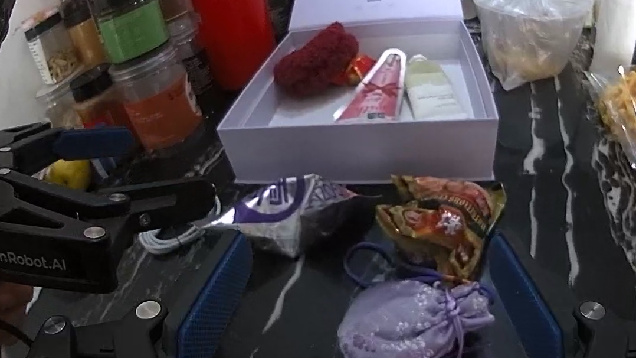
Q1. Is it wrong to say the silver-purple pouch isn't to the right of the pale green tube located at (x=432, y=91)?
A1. No.

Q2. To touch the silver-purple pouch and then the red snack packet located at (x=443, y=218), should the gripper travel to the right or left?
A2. Right.

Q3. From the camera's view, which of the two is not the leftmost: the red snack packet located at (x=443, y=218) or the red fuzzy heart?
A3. The red snack packet.

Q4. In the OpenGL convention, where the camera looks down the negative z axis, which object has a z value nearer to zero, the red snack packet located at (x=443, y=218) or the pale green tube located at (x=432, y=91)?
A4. The red snack packet.

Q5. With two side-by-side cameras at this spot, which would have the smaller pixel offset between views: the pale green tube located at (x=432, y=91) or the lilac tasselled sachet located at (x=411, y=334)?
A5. The pale green tube.

